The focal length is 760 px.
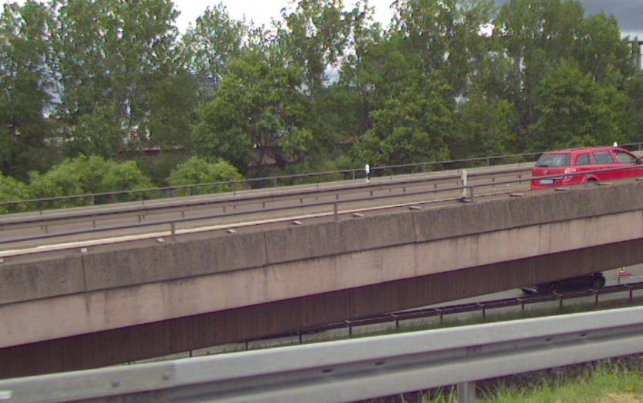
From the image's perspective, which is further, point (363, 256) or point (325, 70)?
point (325, 70)

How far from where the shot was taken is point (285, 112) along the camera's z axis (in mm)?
64158

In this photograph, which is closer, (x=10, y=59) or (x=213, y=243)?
(x=213, y=243)

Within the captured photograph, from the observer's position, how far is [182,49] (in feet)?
233

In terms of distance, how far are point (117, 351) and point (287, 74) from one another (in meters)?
51.2

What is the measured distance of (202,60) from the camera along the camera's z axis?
7430 cm

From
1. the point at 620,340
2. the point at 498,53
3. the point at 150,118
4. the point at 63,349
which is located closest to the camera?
the point at 620,340

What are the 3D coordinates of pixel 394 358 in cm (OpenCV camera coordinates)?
(227, 468, 2359)

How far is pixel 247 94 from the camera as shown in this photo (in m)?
61.1

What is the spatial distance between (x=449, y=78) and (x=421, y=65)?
127 inches

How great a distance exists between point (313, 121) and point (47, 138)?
75.1 feet

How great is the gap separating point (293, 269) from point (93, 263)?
11.2 feet

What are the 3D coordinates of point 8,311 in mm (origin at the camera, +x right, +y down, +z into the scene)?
(-4690, 1577, 11436)

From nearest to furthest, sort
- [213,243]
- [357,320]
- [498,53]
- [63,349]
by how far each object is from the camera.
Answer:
[213,243] → [63,349] → [357,320] → [498,53]

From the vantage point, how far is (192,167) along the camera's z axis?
181ft

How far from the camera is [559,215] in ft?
52.1

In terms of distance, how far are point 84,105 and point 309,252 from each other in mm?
61640

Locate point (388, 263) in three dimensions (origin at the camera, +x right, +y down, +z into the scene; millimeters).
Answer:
(1264, 1100, 14205)

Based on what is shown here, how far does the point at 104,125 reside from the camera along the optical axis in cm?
6269

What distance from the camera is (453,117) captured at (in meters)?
73.2

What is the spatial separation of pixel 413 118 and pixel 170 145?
1007 inches

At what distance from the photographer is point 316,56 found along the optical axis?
72554mm

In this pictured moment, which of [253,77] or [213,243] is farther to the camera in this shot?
[253,77]
